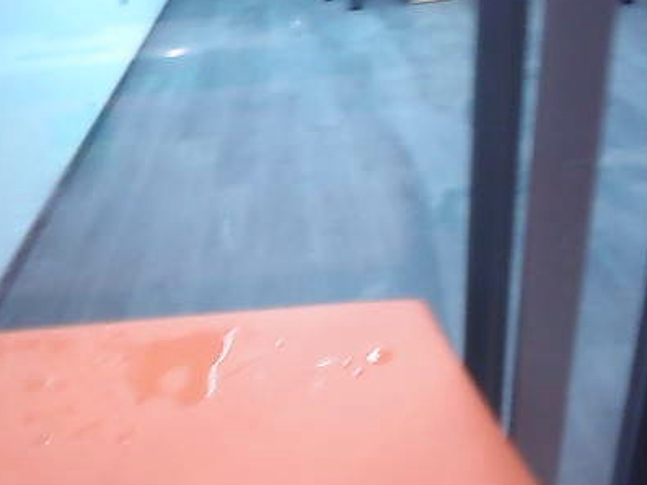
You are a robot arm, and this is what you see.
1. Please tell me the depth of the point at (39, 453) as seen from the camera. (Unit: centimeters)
38.2 cm.
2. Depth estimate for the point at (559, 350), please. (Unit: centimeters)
47.7 cm.
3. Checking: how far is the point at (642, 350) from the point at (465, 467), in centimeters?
25.0 cm.
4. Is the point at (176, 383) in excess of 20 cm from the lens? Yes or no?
Yes.
